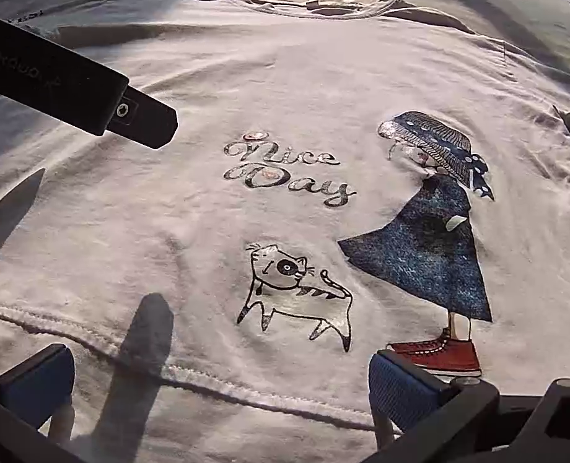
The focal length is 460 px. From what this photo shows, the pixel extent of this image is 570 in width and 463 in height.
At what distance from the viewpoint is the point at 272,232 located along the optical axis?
212mm

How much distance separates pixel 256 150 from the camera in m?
0.26

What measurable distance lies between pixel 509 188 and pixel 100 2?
1.515 ft

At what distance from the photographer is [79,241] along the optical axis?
0.20 m

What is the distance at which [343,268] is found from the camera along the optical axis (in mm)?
201

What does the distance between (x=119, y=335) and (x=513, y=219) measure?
20.7 cm

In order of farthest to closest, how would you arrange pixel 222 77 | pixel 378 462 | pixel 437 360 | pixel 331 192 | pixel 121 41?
pixel 121 41 → pixel 222 77 → pixel 331 192 → pixel 437 360 → pixel 378 462

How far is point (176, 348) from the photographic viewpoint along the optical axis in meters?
0.16

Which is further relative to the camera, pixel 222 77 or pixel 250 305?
pixel 222 77

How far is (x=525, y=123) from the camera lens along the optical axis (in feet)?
1.03

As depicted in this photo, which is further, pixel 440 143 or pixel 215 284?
pixel 440 143

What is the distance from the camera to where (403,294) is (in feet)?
0.63

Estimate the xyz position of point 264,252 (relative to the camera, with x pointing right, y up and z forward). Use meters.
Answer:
(-0.009, -0.009, 0.201)

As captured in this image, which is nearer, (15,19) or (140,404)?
(140,404)

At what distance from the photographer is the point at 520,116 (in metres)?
0.32

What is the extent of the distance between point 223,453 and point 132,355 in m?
0.05

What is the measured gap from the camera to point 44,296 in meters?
0.17

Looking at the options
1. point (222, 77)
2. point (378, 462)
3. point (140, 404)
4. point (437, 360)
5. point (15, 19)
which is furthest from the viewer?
point (15, 19)

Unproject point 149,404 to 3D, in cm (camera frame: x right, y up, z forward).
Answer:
(-4.6, -6.0, 14.7)

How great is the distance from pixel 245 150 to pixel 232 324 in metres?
0.12

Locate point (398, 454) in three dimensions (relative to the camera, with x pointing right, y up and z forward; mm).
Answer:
(19, -34, 65)

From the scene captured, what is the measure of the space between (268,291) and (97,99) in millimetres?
102

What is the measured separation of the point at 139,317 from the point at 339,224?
4.05 inches
